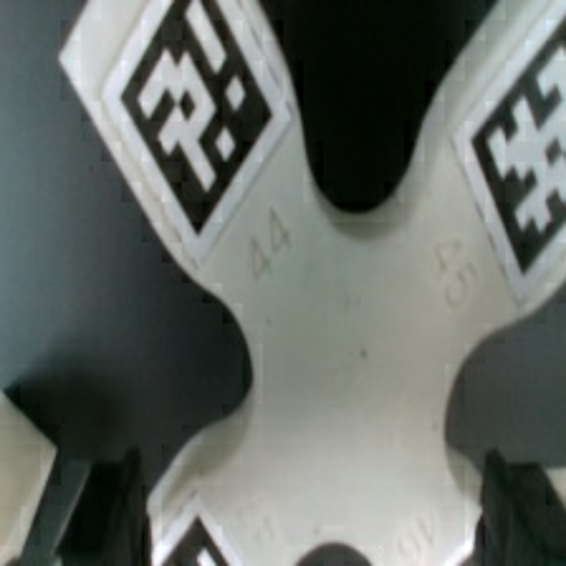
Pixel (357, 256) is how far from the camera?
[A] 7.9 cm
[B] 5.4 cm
A
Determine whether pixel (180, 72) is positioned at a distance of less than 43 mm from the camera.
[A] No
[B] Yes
A
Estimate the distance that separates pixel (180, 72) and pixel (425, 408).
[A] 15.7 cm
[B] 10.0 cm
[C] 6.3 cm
C
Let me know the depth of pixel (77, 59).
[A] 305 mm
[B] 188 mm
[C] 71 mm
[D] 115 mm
C
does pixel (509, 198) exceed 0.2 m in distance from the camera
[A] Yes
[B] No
B
